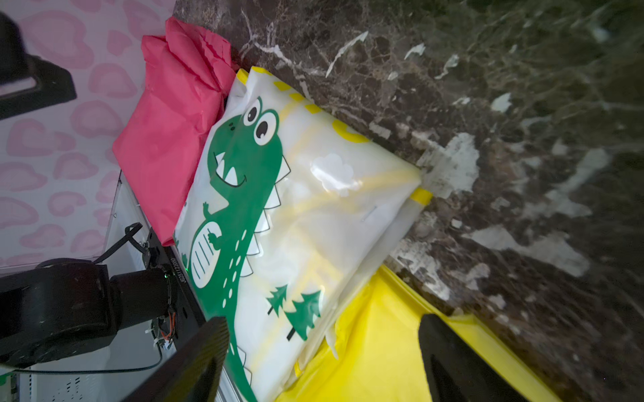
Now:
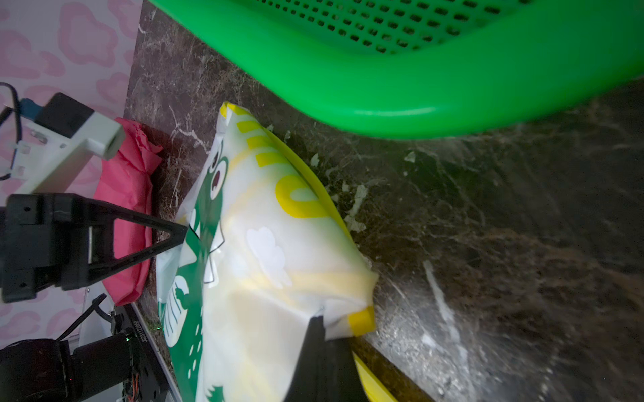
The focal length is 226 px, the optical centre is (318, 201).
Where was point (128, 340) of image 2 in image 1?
[166, 277]
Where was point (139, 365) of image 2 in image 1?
[176, 304]
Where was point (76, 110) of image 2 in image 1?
moved
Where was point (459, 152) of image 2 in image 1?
out of view
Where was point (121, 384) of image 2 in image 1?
[154, 319]
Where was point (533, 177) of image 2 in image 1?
out of view
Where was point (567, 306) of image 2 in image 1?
out of view
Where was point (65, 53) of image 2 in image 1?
out of view
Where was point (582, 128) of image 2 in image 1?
out of view
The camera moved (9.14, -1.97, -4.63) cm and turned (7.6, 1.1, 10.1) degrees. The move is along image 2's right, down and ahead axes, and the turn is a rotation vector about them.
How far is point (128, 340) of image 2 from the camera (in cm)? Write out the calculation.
Match in image 1: (166, 277)
Lens distortion: small, but non-square pixels can throw off triangulation
Depth ≈ 34.0 cm
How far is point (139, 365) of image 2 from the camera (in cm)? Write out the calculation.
Match in image 1: (176, 304)
Lens distortion: small, but non-square pixels can throw off triangulation
Depth ≈ 32.9 cm
